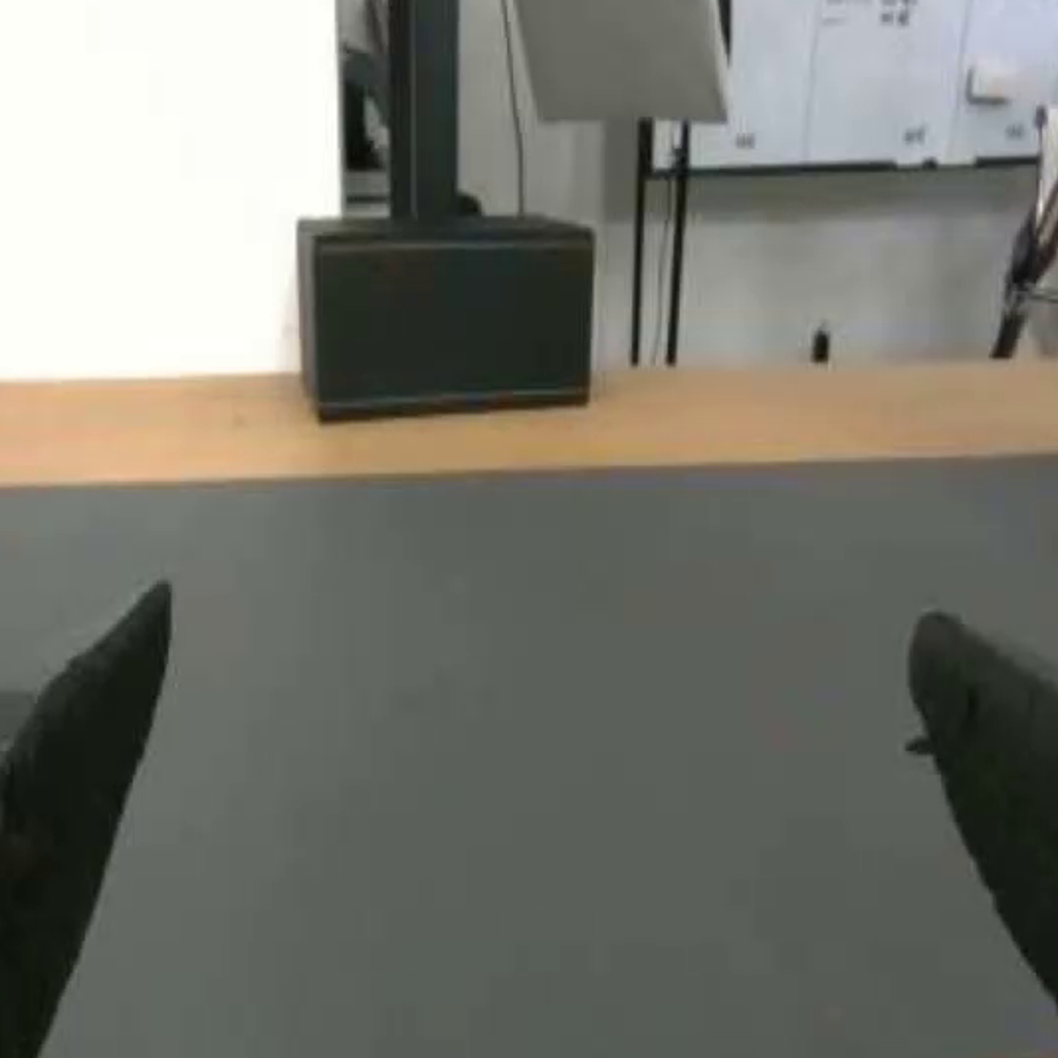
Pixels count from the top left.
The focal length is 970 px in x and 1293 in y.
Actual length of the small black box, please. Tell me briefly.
Approximately 20.5 cm.

